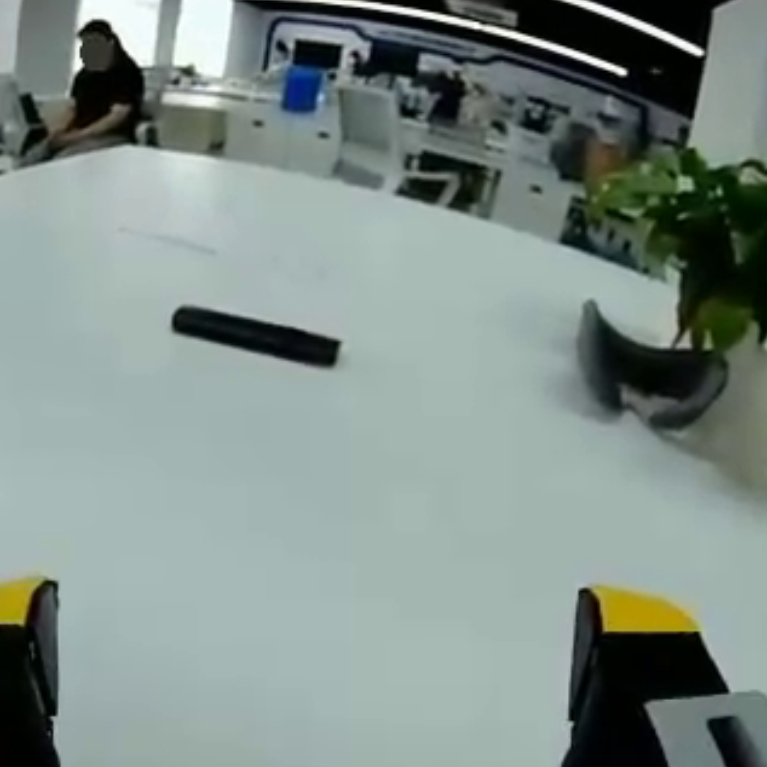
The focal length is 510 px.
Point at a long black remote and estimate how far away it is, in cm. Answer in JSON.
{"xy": [277, 339], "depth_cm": 44.3}
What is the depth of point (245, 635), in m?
0.212
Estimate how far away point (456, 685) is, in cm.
19.8
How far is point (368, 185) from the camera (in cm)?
217.0
